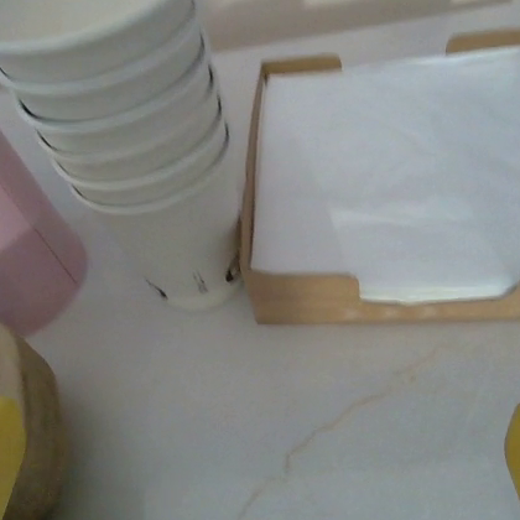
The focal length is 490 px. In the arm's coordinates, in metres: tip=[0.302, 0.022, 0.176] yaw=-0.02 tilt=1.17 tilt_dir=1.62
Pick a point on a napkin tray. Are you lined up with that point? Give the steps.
Napkin tray: pixel (421, 294)
Where the gripper would land if lowered vertically: below the picture
Offset right in the picture ≈ 0.065 m
Offset up in the picture ≈ 0.114 m
Picture right, in the arm's axes = (cos(yaw), sin(yaw)) = (cos(-0.02), sin(-0.02)) = (1.000, -0.020)
Picture up, in the arm's axes = (-sin(yaw), cos(yaw)) = (0.020, 1.000)
Move = offset right · picture right + offset up · picture up = 0.065 · (1.000, -0.020) + 0.114 · (0.020, 1.000) = (0.067, 0.113) m
Goal = tip + move = (0.302, 0.022) + (0.067, 0.113) = (0.369, 0.135) m
Distance to move = √(0.067² + 0.113²) = 0.131 m
Lined up (within 0.02 m)? 0.131 ≥ 0.02, so no
